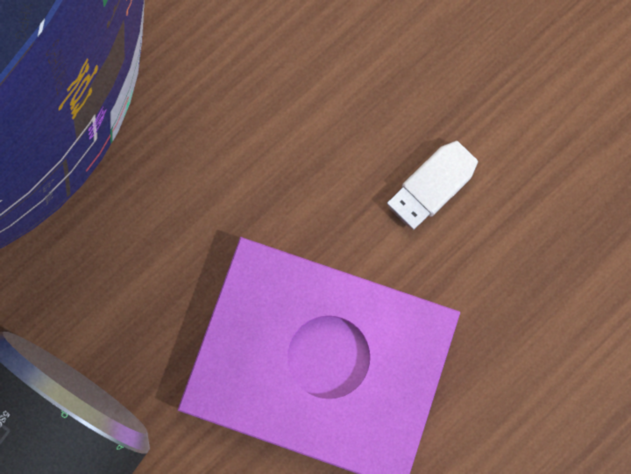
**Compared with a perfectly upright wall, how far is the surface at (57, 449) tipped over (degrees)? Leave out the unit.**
64

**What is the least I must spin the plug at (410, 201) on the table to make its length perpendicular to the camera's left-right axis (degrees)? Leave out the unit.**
43

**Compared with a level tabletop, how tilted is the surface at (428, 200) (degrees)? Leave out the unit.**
1

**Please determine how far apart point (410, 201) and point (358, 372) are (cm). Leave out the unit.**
6.7

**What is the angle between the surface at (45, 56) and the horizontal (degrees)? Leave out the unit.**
81

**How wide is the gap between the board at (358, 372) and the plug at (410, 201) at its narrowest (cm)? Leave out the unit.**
2.5

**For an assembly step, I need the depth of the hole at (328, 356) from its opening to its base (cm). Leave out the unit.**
0.5

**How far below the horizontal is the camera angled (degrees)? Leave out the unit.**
80

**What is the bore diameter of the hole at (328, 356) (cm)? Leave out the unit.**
3.0

